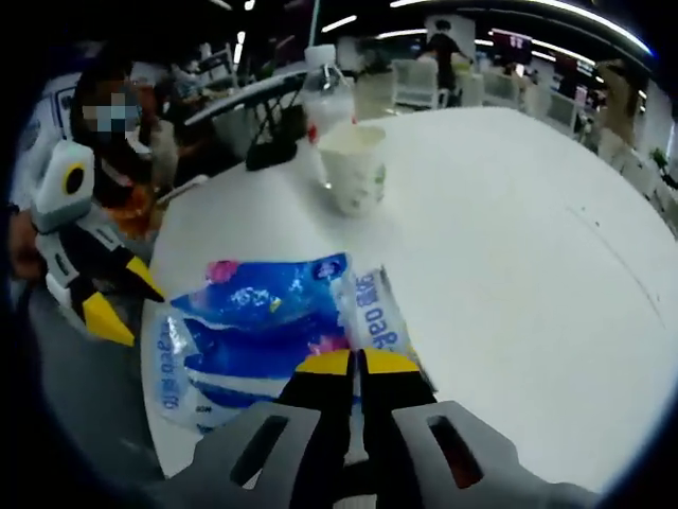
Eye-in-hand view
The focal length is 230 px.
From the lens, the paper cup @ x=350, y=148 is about 17.8 cm away.
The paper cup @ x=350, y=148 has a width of 5.4 cm.
